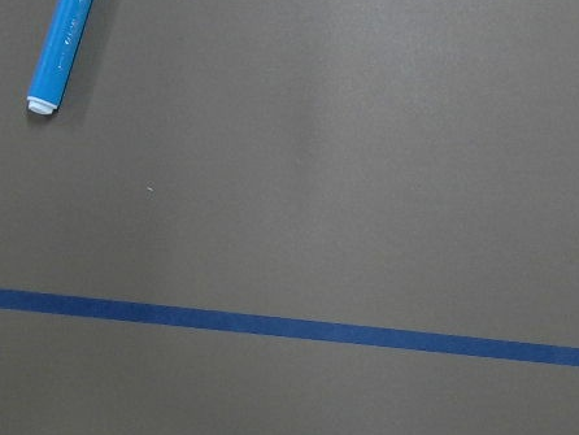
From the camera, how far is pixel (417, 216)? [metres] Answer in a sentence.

The range from the camera to pixel (417, 216) is 0.327 metres.

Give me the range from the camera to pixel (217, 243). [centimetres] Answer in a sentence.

From the lens, pixel (217, 243) is about 31.9 centimetres away.

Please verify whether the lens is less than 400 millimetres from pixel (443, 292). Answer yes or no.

yes

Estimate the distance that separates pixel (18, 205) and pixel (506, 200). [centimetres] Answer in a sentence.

A straight line from pixel (18, 205) to pixel (506, 200) would be 26.2 centimetres long.

